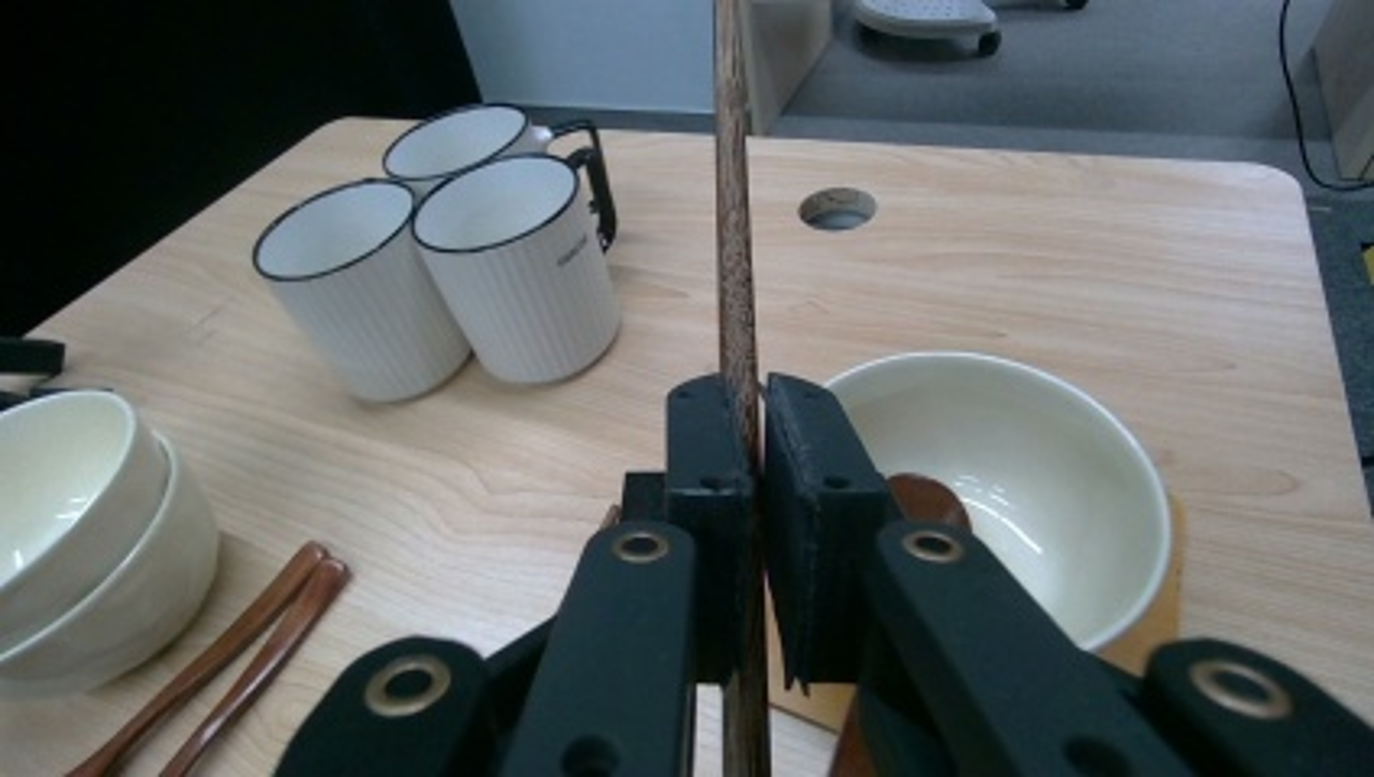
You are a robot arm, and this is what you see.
Query: real length of the white bowl seen at [967, 419]? Round it.
Result: 11 cm
Query: what depth is the white bowl seen at [967, 419] at
Round it.
Result: 27 cm
